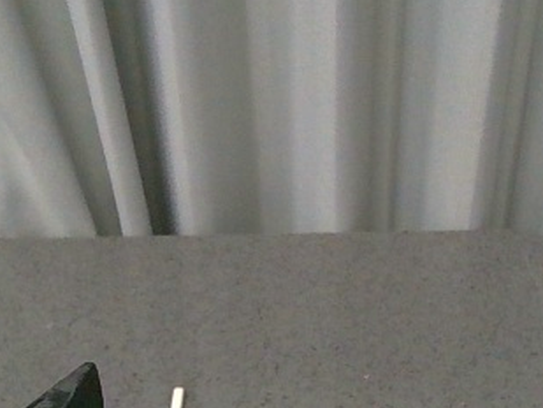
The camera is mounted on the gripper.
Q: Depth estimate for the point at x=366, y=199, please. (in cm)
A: 70.3 cm.
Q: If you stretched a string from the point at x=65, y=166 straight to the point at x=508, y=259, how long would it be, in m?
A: 0.415 m.
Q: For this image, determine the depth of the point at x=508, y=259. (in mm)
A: 625 mm.
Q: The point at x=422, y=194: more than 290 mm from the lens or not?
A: Yes.
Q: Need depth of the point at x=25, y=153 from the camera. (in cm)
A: 64.3 cm.
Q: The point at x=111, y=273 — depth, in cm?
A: 63.0 cm.
